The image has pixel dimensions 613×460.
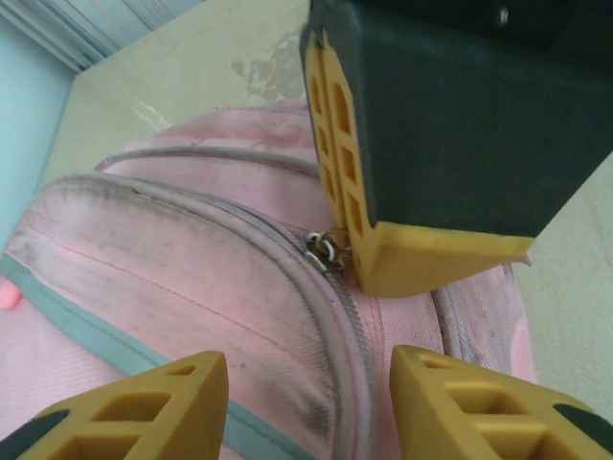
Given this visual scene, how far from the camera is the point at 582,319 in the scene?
0.599 ft

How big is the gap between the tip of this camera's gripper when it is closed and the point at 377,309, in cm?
3.0

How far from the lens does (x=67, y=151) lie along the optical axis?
1.671ft

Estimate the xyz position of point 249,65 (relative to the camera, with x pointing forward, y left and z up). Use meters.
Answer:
(0.391, 0.056, 0.172)

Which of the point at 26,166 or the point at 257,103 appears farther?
the point at 26,166

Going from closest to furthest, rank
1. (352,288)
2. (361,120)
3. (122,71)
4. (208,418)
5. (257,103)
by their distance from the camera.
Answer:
(361,120), (208,418), (352,288), (257,103), (122,71)

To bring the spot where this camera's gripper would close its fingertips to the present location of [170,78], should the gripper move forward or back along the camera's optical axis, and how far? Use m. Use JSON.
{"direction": "forward", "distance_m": 0.365}

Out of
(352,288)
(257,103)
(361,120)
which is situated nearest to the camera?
(361,120)

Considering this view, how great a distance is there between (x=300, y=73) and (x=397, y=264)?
0.310 metres

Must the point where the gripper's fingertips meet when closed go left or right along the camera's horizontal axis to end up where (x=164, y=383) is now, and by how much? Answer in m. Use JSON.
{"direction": "left", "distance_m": 0.029}

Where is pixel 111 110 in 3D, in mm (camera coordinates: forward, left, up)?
(497, 256, 159)

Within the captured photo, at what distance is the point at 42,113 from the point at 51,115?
1.3 cm

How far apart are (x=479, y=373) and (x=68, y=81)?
2.636 feet

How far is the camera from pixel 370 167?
6.2cm

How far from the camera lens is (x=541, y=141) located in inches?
2.39

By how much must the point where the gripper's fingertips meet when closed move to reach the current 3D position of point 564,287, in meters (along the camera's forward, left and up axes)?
(0.099, -0.133, 0.005)

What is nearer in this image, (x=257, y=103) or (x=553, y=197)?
(x=553, y=197)

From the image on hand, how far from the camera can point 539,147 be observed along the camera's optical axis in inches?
2.41

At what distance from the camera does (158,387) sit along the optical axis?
72 millimetres

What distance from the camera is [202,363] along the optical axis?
0.082 m

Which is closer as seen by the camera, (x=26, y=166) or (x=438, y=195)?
(x=438, y=195)

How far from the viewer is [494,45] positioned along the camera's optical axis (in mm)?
53

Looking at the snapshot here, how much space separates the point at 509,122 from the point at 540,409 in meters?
0.047

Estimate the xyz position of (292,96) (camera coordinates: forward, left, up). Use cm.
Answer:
(34.1, 1.0, 12.1)

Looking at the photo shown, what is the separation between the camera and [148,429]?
0.194 ft

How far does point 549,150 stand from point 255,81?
35.3cm
